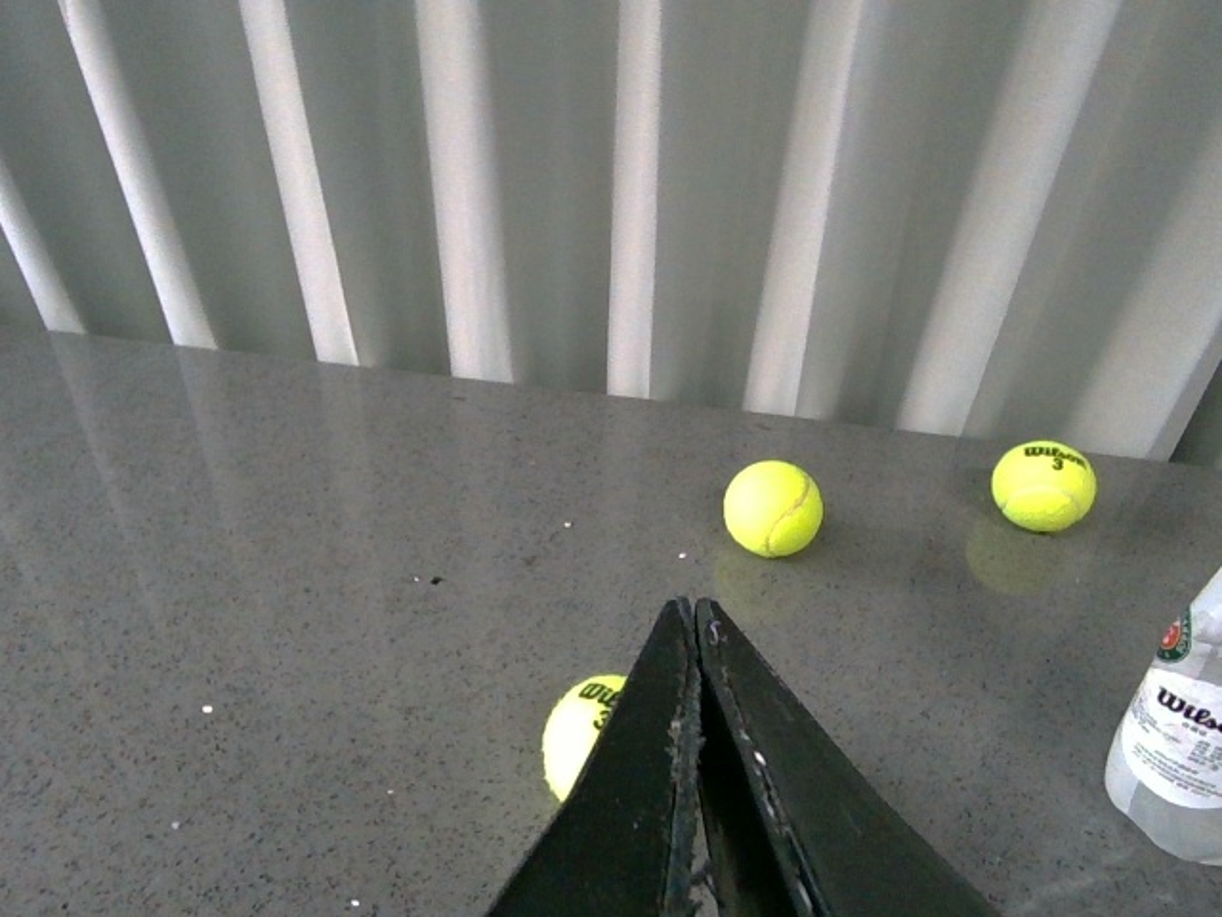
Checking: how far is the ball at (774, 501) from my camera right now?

About 0.507 metres.

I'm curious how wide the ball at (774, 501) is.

About 0.067 metres.

